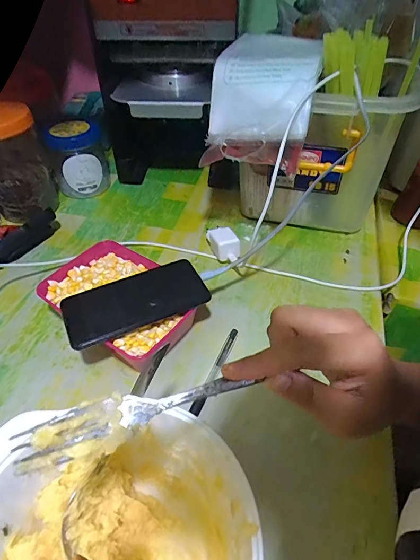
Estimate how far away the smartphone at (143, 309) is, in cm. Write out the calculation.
Opposite edges: (65, 327), (202, 280)
Real span across the line of sight ≈ 15.9 cm
Span in pixels = √((202 - 65)² + (327 - 280)²) = 145 px
Focal length ≈ 370 px
Depth = focal length × real span / span in pixels = 370 × 15.9 / 145 = 40.6 cm
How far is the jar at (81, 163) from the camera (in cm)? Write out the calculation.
Opposite edges: (66, 120), (91, 197)
Real span across the line of sight ≈ 14.3 cm
Span in pixels = √((91 - 66)² + (197 - 120)²) = 81 px
Depth = focal length × real span / span in pixels = 370 × 14.3 / 81 = 65.3 cm
